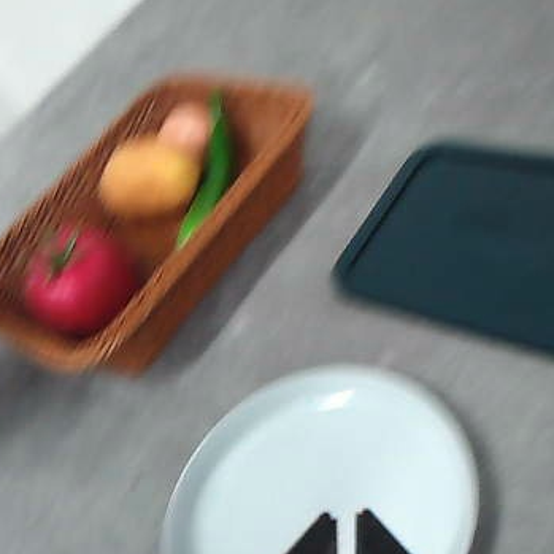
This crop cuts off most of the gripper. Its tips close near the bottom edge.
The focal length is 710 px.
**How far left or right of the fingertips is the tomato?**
Close to 18.5 centimeters to the left.

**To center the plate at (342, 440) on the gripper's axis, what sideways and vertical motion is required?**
Move 0.1 centimeters to the left and 13.2 centimeters down.

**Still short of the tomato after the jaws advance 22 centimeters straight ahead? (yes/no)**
Yes.

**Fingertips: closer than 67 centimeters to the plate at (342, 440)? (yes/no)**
Yes.

